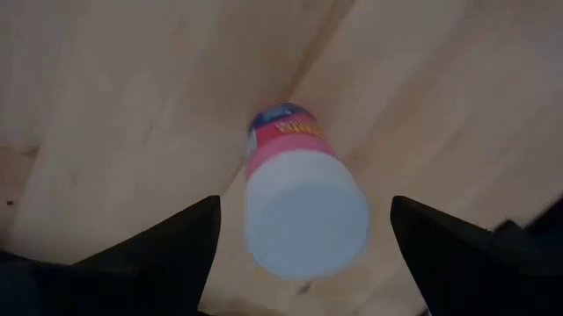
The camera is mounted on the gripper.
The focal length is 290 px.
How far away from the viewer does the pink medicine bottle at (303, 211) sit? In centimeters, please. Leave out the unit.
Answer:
8.6
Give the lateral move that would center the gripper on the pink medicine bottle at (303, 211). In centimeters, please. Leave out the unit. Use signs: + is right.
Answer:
-0.4
